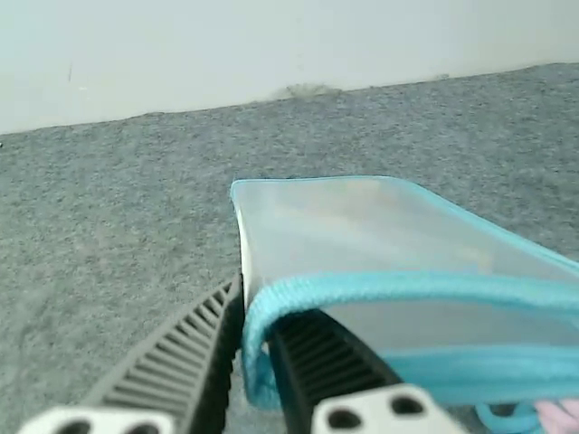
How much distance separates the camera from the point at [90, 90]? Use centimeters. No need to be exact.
Approximately 35 centimeters.
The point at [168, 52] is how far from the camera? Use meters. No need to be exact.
Looks like 0.34 meters.
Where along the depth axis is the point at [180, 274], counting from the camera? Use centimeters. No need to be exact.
Roughly 24 centimeters.
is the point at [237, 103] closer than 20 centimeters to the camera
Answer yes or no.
no
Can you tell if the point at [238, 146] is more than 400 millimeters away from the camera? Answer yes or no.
no
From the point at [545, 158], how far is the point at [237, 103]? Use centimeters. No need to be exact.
The distance is about 25 centimeters.
